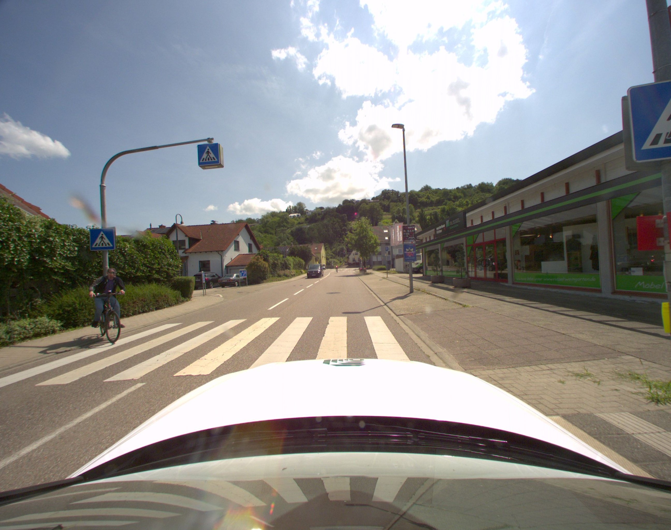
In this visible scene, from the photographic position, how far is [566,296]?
27.5 feet

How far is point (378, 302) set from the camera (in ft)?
33.3

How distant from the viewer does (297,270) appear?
4069 centimetres

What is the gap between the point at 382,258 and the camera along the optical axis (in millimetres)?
57085

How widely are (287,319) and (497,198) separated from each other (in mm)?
11125

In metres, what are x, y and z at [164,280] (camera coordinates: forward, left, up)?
(12.36, 8.65, -0.84)

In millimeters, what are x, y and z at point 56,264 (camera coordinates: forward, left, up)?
(7499, 8472, -13)

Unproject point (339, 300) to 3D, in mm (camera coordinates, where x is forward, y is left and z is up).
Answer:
(10725, 34, -1578)

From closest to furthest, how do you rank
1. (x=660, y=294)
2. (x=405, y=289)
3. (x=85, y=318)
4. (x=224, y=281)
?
(x=660, y=294) → (x=85, y=318) → (x=405, y=289) → (x=224, y=281)

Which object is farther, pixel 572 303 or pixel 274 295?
pixel 274 295

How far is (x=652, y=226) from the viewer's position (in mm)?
8393

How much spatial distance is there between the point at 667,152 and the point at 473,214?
45.1 ft

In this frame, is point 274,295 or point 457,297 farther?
point 274,295

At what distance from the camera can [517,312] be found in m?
6.25

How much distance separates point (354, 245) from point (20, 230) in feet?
105

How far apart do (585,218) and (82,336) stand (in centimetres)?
1644

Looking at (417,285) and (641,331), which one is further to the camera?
(417,285)

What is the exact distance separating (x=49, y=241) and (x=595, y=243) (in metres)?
35.7

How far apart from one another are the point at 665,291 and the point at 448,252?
19306 mm

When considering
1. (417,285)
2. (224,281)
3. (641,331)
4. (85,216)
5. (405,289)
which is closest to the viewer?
(641,331)

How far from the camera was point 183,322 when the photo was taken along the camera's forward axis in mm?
7768

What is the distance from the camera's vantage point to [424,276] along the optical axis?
23.6 meters

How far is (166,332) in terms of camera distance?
6458 millimetres
